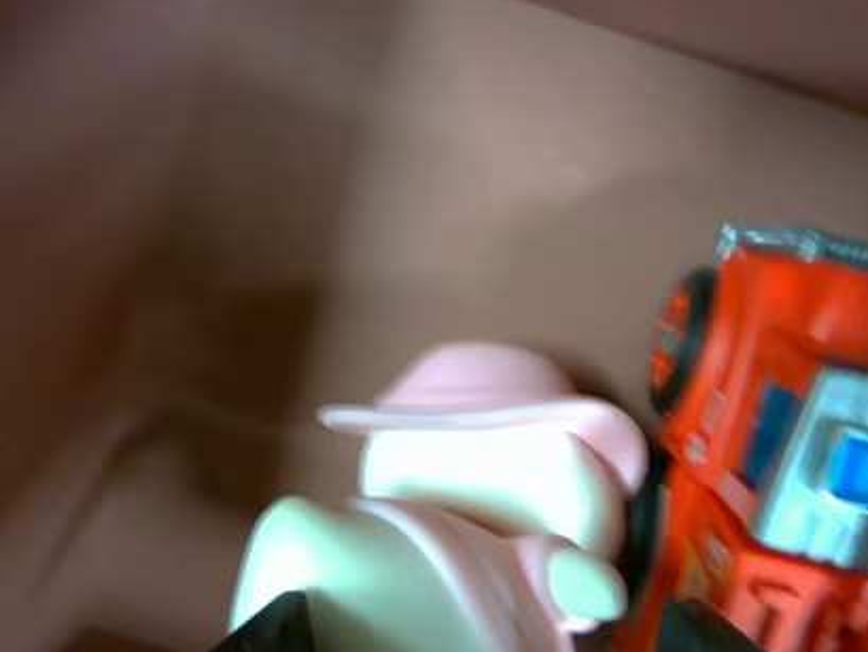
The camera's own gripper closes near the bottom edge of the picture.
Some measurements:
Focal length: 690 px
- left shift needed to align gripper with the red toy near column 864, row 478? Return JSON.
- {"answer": false}
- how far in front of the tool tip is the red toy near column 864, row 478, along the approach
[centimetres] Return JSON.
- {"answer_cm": 1.1}
